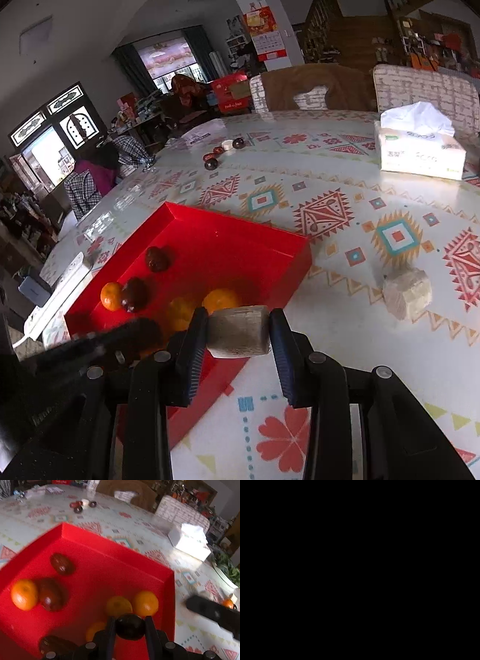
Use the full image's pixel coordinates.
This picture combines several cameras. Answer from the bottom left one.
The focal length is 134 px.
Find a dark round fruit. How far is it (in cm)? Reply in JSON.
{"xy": [130, 627], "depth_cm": 10.8}
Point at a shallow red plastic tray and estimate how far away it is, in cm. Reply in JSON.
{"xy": [171, 590], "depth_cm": 21.0}
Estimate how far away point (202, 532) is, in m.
0.406
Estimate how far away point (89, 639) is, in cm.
11.8
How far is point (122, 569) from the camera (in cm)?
23.5
